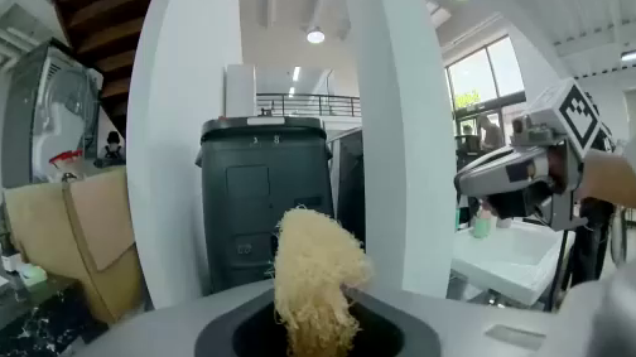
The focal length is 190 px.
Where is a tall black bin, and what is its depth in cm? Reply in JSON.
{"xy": [264, 167], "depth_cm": 69.7}
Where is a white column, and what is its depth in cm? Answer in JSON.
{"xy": [410, 164], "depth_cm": 47.4}
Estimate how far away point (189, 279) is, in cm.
73.1
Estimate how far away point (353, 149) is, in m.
1.01
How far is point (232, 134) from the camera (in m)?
0.66
